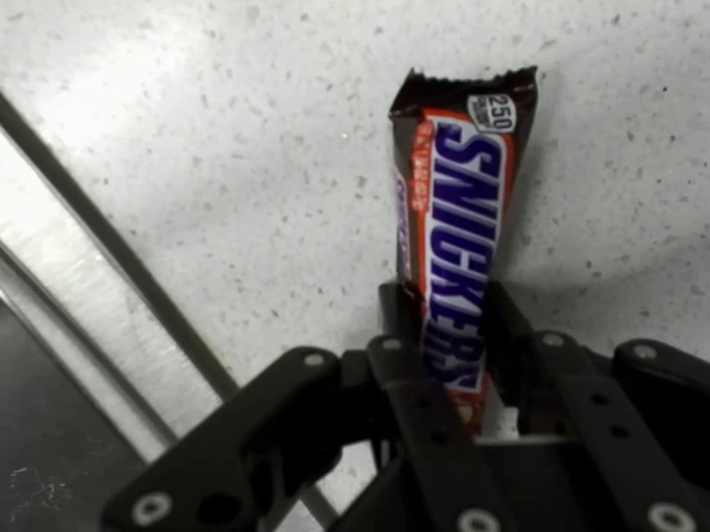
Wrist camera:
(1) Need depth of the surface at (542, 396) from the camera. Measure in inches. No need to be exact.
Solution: Depth: 4 inches.
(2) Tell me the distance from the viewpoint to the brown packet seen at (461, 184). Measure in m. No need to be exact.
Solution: I'd estimate 0.14 metres.
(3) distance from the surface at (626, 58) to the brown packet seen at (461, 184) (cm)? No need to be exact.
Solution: Around 6 centimetres, point to point.
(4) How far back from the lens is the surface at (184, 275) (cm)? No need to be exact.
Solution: The surface at (184, 275) sits about 17 centimetres away.
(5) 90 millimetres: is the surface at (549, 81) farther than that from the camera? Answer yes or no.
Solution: Yes.
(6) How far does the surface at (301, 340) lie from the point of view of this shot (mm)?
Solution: 179 millimetres or so.
